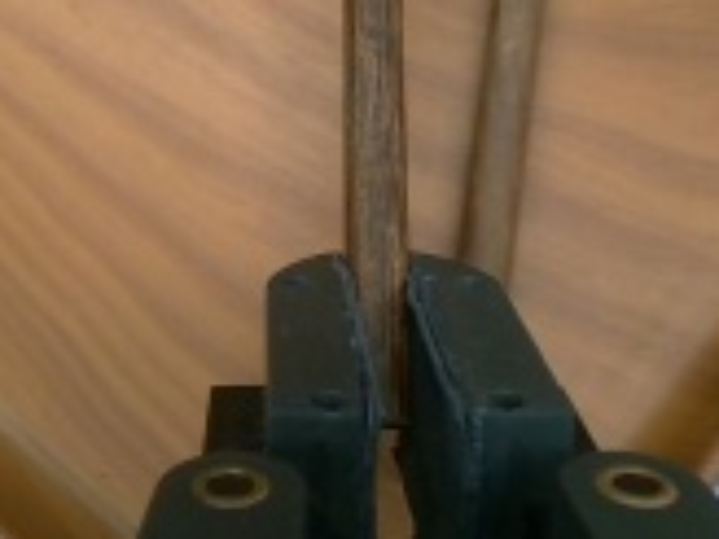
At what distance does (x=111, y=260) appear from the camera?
0.131 m

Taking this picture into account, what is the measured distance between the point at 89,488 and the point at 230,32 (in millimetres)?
66

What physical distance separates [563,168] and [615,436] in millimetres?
36

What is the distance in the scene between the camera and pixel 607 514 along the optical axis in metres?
0.068

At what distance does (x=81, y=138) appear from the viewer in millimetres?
133

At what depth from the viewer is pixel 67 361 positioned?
0.129m

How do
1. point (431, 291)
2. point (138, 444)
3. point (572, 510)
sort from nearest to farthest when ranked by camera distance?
point (572, 510) → point (431, 291) → point (138, 444)

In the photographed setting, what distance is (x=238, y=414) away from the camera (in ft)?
0.290

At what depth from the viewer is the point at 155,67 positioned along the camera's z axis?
0.134 m

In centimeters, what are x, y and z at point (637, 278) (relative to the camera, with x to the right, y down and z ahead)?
(3.6, 0.1, 12.9)

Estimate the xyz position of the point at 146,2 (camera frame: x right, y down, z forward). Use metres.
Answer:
(-0.031, -0.039, 0.136)

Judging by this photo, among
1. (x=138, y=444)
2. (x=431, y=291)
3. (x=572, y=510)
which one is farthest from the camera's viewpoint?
(x=138, y=444)

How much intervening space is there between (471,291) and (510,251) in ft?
0.115

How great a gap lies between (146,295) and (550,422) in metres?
0.070

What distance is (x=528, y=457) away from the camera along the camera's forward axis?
0.252 ft

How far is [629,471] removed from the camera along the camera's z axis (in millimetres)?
74

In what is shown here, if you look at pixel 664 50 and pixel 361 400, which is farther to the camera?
pixel 664 50

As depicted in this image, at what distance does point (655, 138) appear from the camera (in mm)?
131

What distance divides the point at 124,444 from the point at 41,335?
0.063 feet

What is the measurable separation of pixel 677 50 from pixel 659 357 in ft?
0.138

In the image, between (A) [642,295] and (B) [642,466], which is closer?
(B) [642,466]

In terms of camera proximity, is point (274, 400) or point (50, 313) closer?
point (274, 400)

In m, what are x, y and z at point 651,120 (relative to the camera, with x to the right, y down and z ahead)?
(0.039, -0.020, 0.132)
